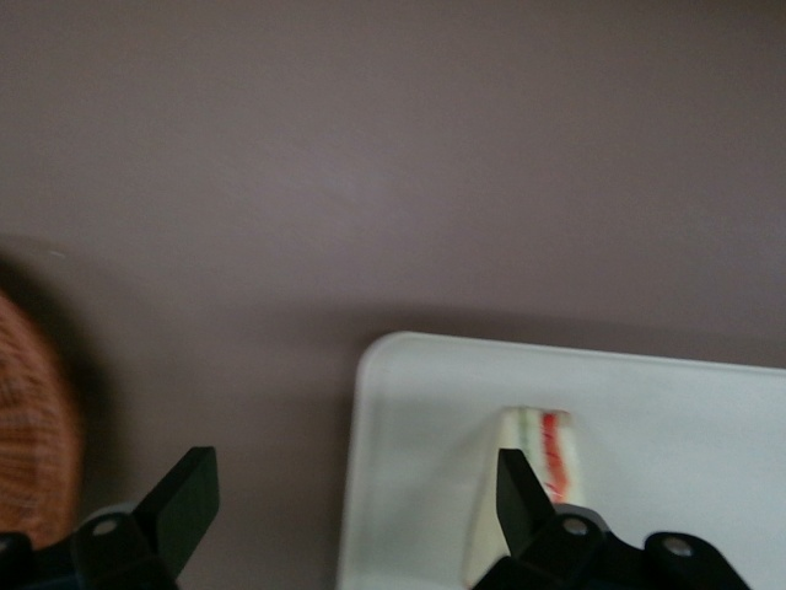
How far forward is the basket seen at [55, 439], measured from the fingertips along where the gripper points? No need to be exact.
5 in.
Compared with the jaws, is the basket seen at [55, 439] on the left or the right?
Left.
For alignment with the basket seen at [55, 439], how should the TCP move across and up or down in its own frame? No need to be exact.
8 in left, then 2 in down.
